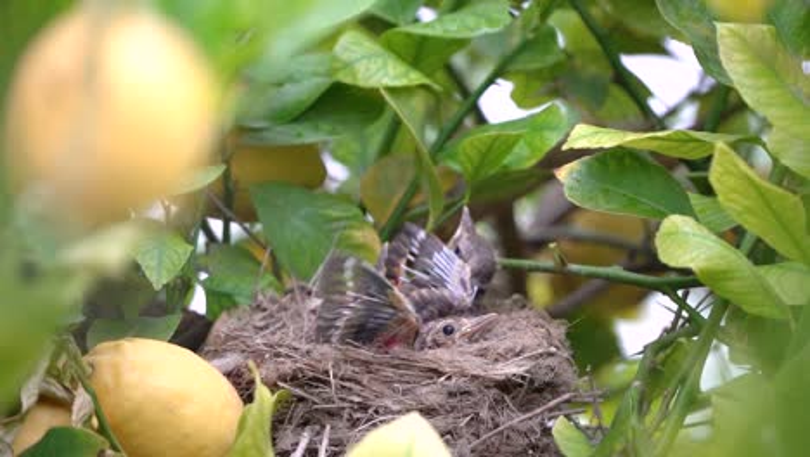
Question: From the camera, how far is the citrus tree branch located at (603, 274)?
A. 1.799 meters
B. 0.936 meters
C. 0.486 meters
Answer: B.

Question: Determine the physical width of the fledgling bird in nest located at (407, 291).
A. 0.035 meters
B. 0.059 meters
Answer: B.

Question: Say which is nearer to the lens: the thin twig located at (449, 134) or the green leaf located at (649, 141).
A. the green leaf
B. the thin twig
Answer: A.

